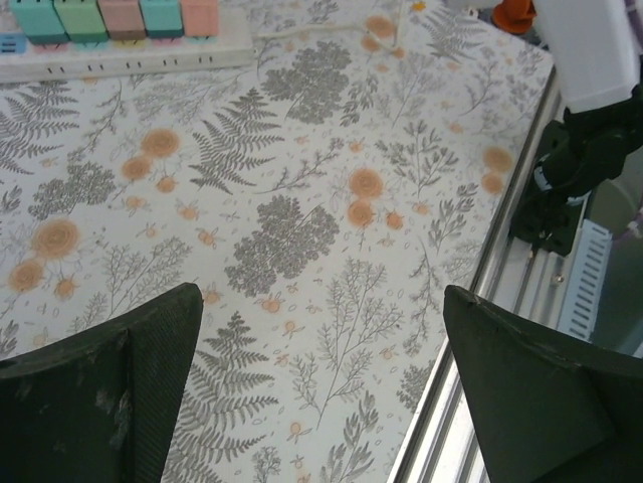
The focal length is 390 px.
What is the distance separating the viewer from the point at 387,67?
54.4 centimetres

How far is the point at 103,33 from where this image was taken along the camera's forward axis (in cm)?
45.4

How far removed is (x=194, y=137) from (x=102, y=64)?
14.9 centimetres

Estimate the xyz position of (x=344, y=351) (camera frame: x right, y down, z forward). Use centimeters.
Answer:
(2.5, 10.3, 37.2)

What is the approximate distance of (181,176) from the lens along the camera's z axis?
43.0 cm

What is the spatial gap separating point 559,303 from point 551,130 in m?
0.244

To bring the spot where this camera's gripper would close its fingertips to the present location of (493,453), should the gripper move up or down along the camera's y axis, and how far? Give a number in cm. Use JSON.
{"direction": "down", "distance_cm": 3.8}

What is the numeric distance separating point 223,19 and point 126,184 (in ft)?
0.836

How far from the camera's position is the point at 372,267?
41.2 centimetres

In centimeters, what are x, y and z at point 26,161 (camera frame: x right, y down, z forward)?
(-30.9, -8.6, 41.3)

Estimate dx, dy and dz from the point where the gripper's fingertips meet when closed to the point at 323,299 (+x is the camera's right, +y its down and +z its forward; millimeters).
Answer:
(4, 38, 242)

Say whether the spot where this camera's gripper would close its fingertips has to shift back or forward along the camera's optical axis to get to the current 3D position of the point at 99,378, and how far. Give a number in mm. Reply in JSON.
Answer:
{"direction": "back", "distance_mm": 67}

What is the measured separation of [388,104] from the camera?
0.514 meters

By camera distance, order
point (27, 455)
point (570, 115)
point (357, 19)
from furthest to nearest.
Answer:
point (357, 19)
point (570, 115)
point (27, 455)

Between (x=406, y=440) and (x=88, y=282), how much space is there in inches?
12.84

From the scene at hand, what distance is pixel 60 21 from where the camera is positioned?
436 mm

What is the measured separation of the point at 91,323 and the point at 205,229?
0.134m

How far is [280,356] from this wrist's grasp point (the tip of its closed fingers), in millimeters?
233

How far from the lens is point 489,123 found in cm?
52.3

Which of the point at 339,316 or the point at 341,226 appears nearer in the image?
the point at 339,316

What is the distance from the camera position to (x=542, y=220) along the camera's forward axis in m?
0.454

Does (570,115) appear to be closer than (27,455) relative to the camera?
No

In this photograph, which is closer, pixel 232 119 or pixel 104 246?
pixel 104 246

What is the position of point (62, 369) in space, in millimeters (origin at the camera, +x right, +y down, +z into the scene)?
(-47, 23, 72)

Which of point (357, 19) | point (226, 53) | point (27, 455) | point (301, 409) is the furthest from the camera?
point (357, 19)

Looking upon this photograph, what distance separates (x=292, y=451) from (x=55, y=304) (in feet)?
0.822

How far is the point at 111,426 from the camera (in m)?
0.087
